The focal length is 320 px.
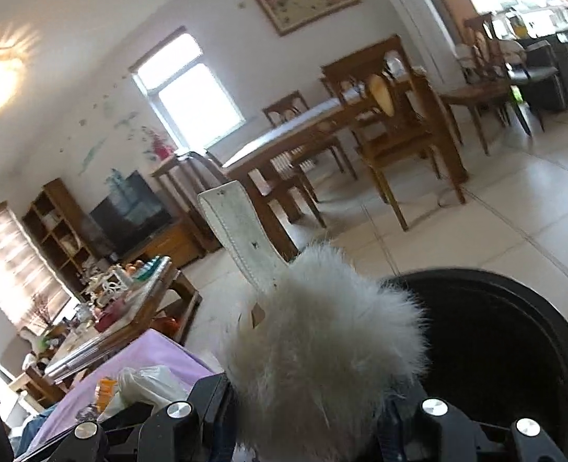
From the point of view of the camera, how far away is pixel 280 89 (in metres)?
3.262

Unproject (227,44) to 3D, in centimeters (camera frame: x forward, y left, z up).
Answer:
(310.8, 64.4, 206.8)

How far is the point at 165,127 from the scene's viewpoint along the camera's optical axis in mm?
3479

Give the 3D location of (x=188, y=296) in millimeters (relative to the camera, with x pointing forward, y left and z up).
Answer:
(2502, 774, -514)

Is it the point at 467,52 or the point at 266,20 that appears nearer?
the point at 467,52

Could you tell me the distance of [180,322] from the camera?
219.7 centimetres

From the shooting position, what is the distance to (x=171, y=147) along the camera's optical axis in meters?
3.366

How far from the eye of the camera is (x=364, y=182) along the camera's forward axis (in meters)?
2.797

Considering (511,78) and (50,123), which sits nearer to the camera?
(511,78)

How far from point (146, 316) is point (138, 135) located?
99.28 inches

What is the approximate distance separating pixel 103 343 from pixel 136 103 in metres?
2.806

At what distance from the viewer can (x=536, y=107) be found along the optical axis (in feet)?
6.374

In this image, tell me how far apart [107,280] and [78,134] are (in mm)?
2456

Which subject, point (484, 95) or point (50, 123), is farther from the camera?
point (50, 123)

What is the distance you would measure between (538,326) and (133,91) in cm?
415.4

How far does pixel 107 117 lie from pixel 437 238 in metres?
3.882

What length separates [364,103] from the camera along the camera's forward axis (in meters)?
1.531

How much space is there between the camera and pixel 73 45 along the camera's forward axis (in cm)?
303.0

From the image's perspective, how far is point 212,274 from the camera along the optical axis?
9.724ft

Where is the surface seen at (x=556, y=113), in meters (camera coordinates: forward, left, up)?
(1.919, -2.303, 1.129)

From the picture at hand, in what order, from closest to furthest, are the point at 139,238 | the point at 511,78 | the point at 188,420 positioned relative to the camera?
1. the point at 188,420
2. the point at 511,78
3. the point at 139,238

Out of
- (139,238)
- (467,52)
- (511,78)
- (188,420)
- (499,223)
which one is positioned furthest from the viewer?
(139,238)

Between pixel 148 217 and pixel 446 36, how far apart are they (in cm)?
382.8
